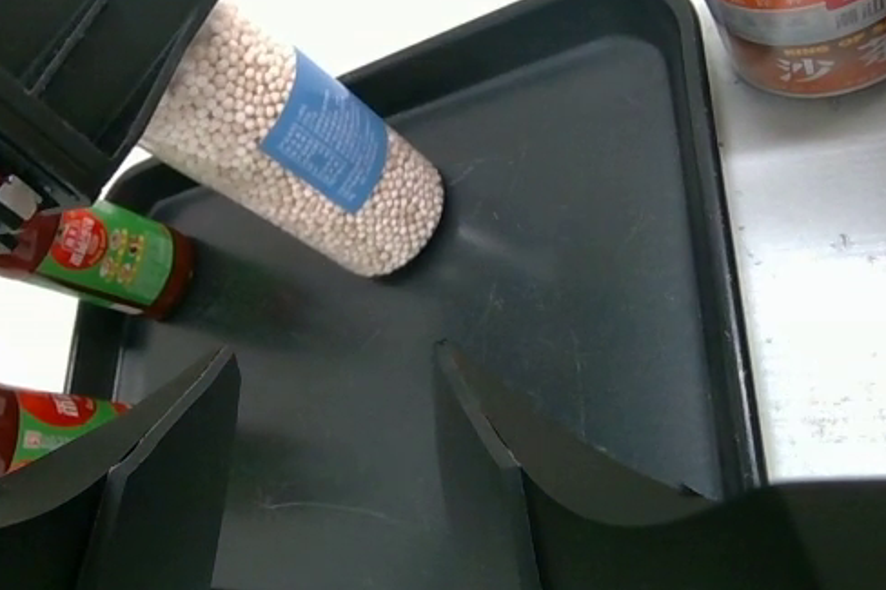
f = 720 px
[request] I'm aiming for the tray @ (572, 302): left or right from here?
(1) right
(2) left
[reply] 1
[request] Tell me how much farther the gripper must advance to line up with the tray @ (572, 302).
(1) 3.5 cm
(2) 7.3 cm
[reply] 2
